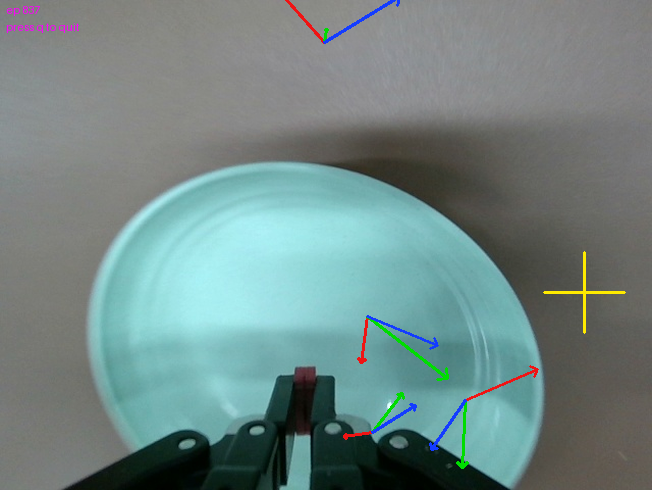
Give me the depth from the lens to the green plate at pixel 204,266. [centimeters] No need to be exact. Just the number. 18
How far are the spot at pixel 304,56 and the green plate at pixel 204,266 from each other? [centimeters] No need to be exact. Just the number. 10
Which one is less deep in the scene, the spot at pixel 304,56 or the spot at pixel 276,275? spot at pixel 304,56
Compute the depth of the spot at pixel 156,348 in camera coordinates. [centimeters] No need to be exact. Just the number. 19
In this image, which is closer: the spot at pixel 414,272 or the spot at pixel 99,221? spot at pixel 414,272
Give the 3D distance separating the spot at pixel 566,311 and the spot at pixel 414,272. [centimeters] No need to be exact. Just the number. 7
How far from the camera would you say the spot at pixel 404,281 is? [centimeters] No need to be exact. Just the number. 17
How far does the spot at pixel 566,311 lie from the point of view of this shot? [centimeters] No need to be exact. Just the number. 17
